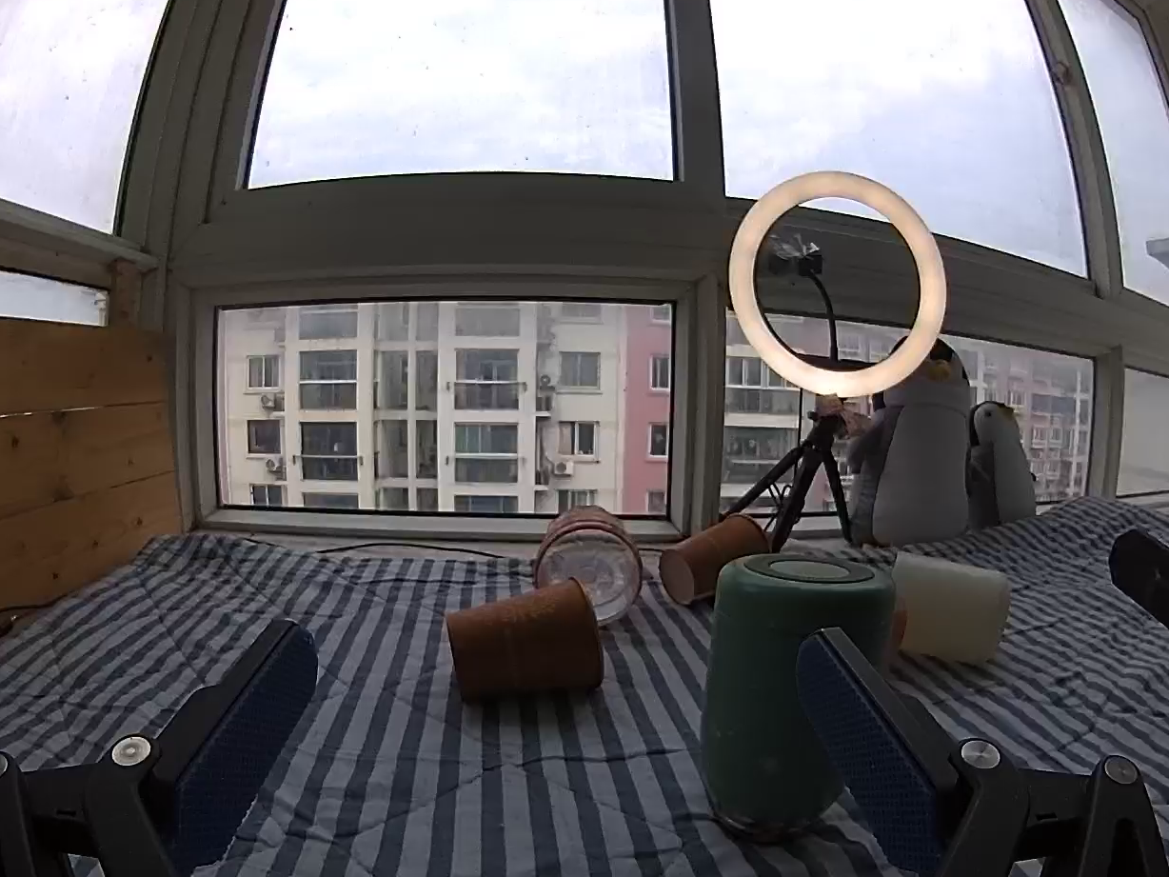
**Question:** How long is the brown paper cup seen at column 531, row 643? (Unit: centimeters) Digits only.
**Answer:** 8.4

**Question:** Who is nearer to the camera, the brown paper cup seen at column 531, row 643 or the green cup seen at column 769, row 771?
**Answer:** green cup

